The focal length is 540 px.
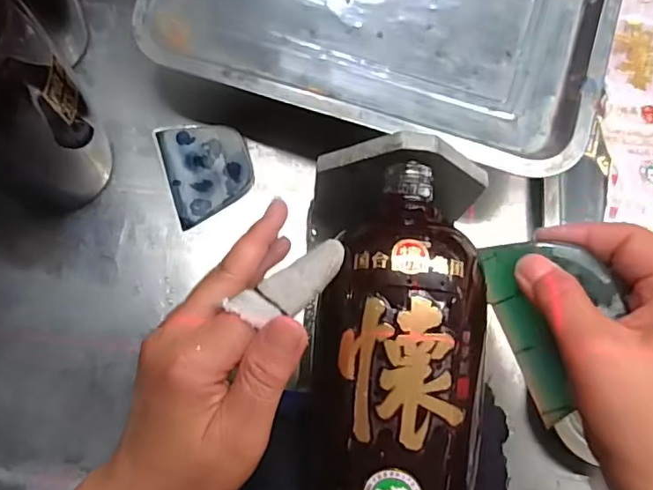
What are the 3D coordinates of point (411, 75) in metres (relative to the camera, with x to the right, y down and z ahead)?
(0.059, -0.116, 0.371)

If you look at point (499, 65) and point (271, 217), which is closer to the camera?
point (271, 217)

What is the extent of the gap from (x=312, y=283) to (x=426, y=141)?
0.093 meters

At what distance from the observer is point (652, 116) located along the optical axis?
1.408 ft

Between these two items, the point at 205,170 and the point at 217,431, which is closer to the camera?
the point at 217,431

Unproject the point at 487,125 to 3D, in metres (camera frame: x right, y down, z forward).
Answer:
(0.108, -0.080, 0.363)

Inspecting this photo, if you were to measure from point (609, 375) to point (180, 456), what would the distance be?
187mm

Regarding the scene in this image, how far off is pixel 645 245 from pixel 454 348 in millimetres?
102

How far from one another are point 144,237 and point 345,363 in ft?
0.679

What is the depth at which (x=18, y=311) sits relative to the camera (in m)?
0.367

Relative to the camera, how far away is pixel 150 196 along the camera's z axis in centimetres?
39.6

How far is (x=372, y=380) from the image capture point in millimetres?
240

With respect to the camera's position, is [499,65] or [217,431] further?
[499,65]

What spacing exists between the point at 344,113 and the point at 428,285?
150mm

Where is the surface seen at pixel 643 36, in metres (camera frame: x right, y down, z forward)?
(0.259, -0.170, 0.444)

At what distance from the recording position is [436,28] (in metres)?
0.382

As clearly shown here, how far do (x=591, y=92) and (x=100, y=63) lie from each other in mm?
363

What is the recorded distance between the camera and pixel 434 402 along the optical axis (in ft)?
0.781

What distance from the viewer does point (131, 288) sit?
37.9 cm

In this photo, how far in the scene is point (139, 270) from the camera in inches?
15.04

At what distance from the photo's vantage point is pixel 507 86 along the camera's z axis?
0.370 m

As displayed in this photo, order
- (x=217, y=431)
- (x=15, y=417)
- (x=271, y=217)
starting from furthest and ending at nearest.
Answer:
(x=15, y=417)
(x=271, y=217)
(x=217, y=431)

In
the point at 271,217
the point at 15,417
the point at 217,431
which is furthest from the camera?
the point at 15,417
